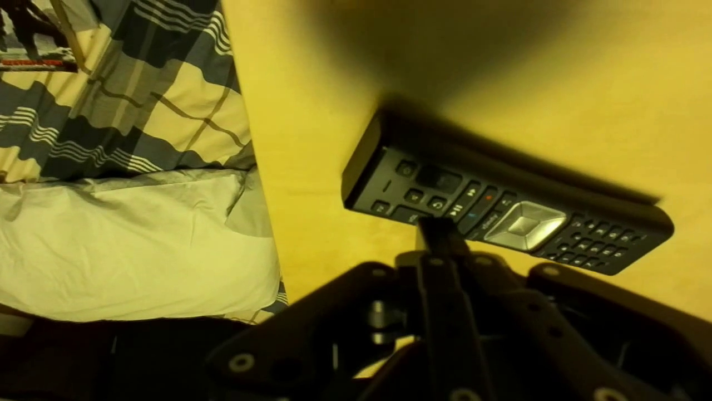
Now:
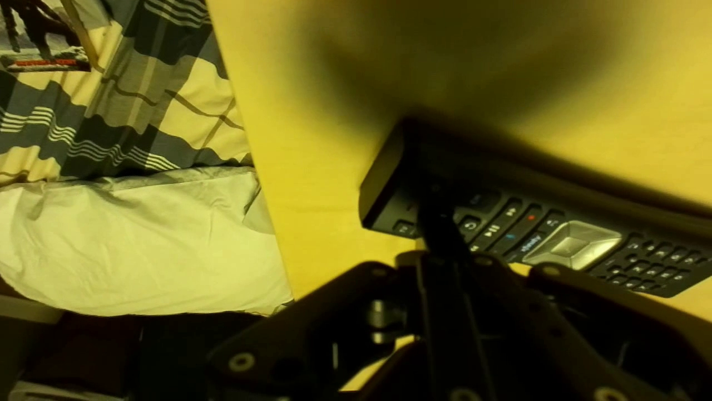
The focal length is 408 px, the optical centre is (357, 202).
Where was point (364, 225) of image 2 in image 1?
[345, 205]
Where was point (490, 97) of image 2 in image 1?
[454, 93]
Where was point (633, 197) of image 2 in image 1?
[578, 184]
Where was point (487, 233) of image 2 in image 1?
[452, 212]
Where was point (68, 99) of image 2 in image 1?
[52, 100]
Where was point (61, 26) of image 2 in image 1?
[50, 27]
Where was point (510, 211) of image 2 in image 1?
[471, 192]
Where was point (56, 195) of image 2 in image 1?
[35, 196]
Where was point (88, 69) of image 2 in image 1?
[74, 70]
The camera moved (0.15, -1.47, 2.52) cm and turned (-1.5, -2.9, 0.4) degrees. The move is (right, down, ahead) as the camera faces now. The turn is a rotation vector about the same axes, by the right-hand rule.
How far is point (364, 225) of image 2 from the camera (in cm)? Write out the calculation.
Match in image 1: (345, 205)
Lens distortion: small
Without the rotation = (345, 205) rotated by (1.5, 2.9, -0.4) degrees = (366, 194)
Shift in y = 194 - 225 = -31 px
Pixels from centre = 194 - 202 = -8 px
Depth = (focal length × move down - pixels from centre × move ahead) / shift = (408 × (-1.47) - (-8) × 2.52) / (-31) = (-599.76 - (-20.16)) / (-31) = -579.6 / (-31) = 18.7 cm
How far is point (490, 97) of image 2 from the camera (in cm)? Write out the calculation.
Match in image 1: (454, 93)
Lens distortion: small
Without the rotation = (454, 93) rotated by (1.5, 2.9, -0.4) degrees = (476, 79)
Shift in y = 79 - 97 = -18 px
Pixels from centre = 79 - 202 = -123 px
Depth = (focal length × move down - pixels from centre × move ahead) / shift = (408 × (-1.47) - (-123) × 2.52) / (-18) = (-599.76 - (-309.96)) / (-18) = -289.8 / (-18) = 16.1 cm
